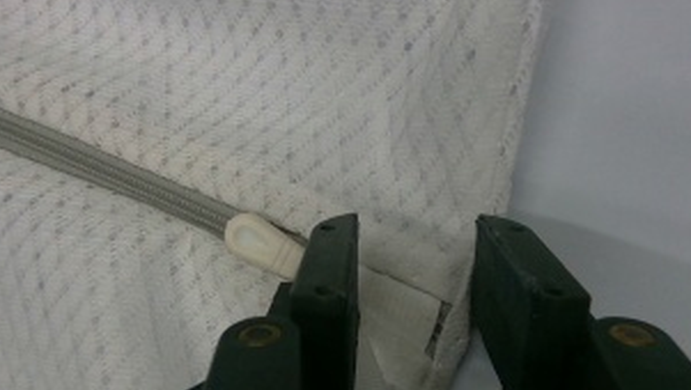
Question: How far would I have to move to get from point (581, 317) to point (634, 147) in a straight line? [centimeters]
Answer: about 6.1 centimeters

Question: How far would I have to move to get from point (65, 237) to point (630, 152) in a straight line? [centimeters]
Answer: about 14.2 centimeters

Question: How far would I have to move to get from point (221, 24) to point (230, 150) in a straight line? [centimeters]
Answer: about 3.7 centimeters

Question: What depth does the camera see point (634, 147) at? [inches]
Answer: about 4.4 inches

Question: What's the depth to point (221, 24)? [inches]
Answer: about 5.6 inches

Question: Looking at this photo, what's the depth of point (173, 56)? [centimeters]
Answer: about 15.0 centimeters

